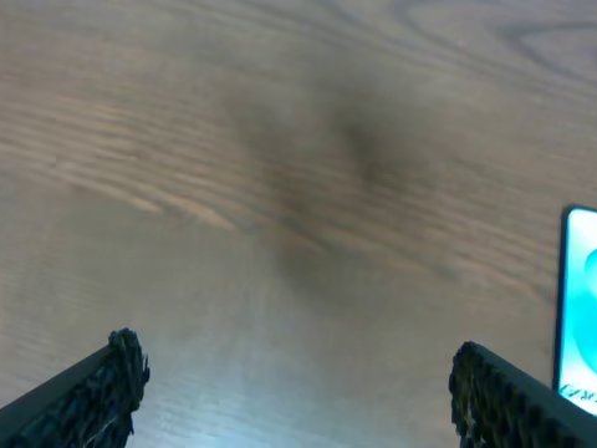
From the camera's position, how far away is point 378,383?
0.968 ft

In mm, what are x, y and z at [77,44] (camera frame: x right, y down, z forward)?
(-201, -164, 364)

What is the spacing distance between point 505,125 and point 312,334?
0.250 metres

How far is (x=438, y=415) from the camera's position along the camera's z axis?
29.1 cm

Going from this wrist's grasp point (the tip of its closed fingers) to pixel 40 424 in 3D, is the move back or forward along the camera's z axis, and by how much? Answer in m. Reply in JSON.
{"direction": "back", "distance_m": 0.032}

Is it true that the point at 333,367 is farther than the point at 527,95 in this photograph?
No

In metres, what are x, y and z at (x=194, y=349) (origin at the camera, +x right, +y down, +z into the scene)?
(-0.076, 0.092, 0.297)

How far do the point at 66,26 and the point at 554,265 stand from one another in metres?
0.475

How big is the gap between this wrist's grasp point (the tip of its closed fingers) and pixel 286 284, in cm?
21.7

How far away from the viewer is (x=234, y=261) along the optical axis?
315 millimetres

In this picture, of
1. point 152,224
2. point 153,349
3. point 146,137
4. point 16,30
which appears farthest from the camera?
point 16,30

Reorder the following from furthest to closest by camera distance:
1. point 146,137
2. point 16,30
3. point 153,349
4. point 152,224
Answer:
point 16,30, point 146,137, point 152,224, point 153,349

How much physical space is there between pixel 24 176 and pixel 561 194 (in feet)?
1.473

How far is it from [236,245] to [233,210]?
2.9 centimetres

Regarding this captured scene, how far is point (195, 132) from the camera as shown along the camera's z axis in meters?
0.344

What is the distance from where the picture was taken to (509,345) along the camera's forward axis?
30.6 cm

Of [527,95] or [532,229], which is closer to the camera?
[532,229]

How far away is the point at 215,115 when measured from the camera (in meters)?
0.350

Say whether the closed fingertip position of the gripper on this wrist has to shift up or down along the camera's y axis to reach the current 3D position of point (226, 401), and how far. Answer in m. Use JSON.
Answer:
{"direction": "down", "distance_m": 0.093}

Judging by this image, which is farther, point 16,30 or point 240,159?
point 16,30

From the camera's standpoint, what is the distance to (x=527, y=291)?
0.318 metres

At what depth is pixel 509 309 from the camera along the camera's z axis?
31.3cm

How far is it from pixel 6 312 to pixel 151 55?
24.4cm

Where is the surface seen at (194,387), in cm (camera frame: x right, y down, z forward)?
(-7.5, 11.8, 28.9)

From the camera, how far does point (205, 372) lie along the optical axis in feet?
0.960

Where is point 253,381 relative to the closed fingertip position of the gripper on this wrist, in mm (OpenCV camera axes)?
(-32, 80, 197)

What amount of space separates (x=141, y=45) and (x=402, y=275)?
1.009 feet
